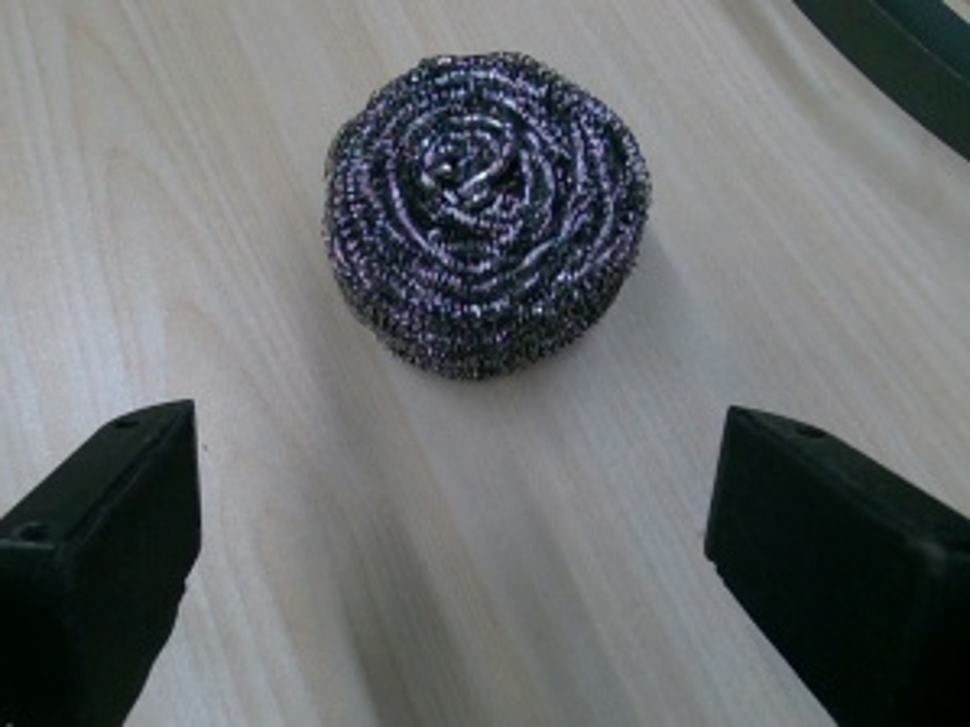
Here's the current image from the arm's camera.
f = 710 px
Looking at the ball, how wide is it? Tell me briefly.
About 5.6 cm.
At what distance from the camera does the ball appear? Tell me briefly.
About 11.8 cm.
